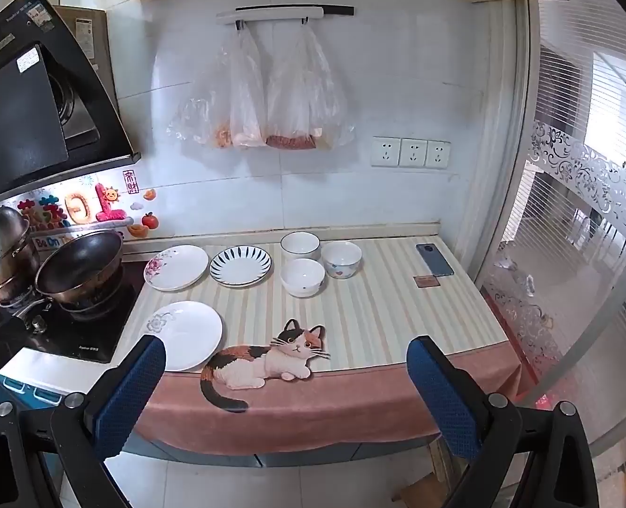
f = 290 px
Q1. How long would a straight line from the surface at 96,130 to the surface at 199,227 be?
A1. The distance separating the surface at 96,130 and the surface at 199,227 is roughly 451 mm.

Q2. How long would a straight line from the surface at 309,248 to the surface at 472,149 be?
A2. The distance separating the surface at 309,248 and the surface at 472,149 is roughly 617 mm.

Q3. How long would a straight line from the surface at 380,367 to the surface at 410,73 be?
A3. The distance separating the surface at 380,367 and the surface at 410,73 is roughly 740 mm.

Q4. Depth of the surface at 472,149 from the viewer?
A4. Relative to the camera, the surface at 472,149 sits at a depth of 791 mm.

